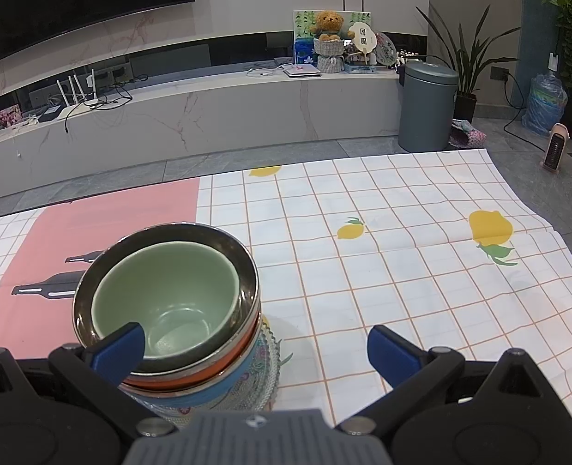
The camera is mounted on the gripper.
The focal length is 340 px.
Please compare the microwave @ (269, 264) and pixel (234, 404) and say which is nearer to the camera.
not visible
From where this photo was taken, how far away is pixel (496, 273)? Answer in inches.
14.6 inches
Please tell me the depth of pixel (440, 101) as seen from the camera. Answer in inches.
51.6 inches
